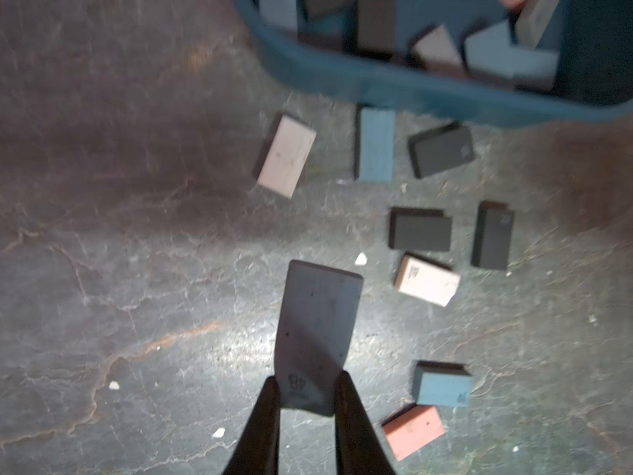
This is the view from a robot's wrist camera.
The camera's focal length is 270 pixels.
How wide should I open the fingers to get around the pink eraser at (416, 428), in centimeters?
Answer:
about 2.8 cm
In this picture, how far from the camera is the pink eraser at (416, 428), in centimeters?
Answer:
about 20.7 cm
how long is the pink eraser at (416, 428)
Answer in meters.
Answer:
about 0.044 m
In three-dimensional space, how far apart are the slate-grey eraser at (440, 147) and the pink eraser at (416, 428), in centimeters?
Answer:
about 20.0 cm
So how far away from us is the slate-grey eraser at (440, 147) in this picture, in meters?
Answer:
about 0.190 m
